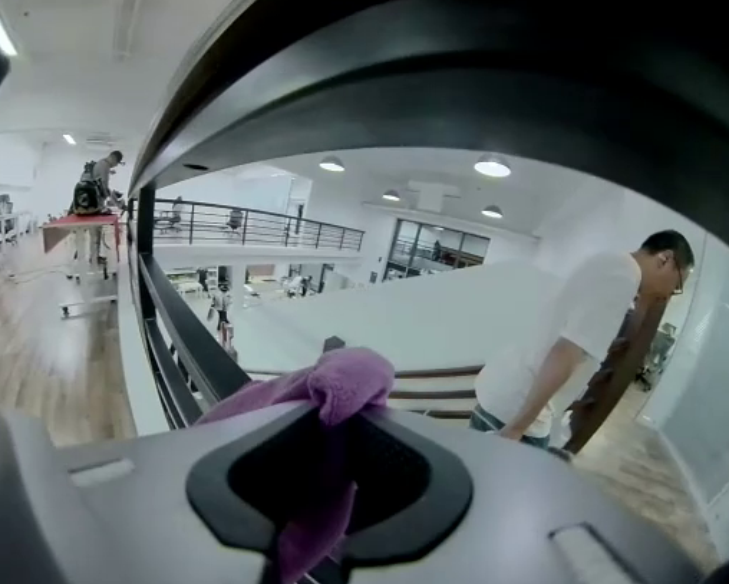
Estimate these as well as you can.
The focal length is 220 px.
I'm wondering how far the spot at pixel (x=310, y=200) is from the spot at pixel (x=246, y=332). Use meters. 4.52
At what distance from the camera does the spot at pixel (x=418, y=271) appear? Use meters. 8.00
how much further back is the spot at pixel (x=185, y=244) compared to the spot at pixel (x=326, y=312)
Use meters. 1.31
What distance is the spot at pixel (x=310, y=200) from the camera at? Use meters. 6.02
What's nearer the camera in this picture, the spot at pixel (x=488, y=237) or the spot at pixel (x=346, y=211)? spot at pixel (x=488, y=237)
